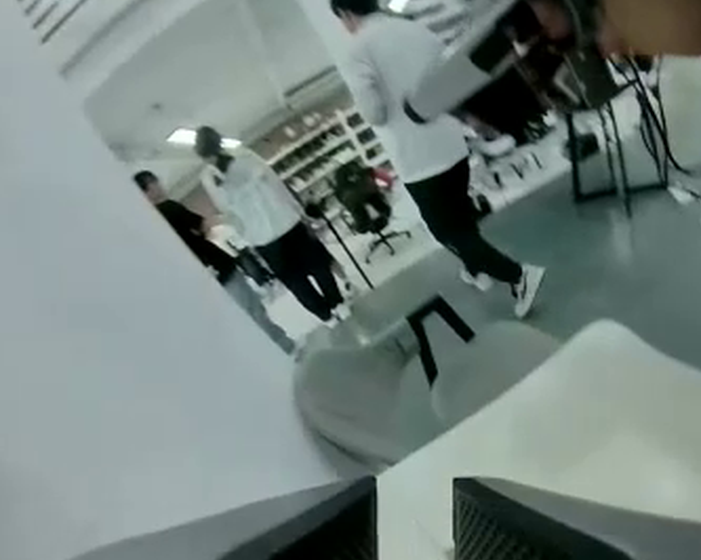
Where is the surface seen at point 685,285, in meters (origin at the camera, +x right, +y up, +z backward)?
(1.486, 0.033, -0.962)

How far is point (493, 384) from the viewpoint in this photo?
2.352 ft

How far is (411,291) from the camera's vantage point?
2318mm

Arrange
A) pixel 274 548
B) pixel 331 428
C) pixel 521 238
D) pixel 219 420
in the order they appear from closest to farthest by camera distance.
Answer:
pixel 274 548 < pixel 219 420 < pixel 331 428 < pixel 521 238

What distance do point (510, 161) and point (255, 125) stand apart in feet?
11.35

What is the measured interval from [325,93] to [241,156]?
2.67 meters

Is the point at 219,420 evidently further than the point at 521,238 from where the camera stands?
No

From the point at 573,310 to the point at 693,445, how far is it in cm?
139.6

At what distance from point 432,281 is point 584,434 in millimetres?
2093

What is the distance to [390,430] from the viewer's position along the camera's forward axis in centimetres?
58.9

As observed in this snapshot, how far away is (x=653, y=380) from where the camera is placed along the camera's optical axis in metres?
0.21

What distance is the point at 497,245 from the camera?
7.071ft

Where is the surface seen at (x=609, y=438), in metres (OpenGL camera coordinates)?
(0.224, -0.136, -0.198)

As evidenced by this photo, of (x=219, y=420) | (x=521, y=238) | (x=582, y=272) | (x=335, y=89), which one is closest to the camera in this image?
(x=219, y=420)

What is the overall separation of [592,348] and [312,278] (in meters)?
2.24

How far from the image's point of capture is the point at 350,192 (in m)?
3.54

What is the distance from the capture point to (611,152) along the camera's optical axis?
2108 mm

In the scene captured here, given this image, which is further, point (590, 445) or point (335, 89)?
point (335, 89)

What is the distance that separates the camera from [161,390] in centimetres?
29.0

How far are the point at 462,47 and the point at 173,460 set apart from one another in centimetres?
38.3

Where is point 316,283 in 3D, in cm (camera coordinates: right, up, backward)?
(-25.9, -2.2, -247.2)

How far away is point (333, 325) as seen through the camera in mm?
2622

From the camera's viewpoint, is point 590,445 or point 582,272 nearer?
point 590,445
